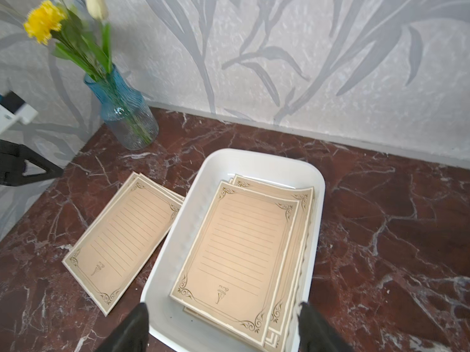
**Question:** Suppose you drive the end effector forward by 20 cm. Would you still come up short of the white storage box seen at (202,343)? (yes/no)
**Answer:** No

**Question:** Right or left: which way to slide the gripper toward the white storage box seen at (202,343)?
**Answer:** left

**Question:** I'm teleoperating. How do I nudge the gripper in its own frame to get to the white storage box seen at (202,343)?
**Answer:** 3.4 cm to the left, 27.7 cm down, 14.5 cm forward

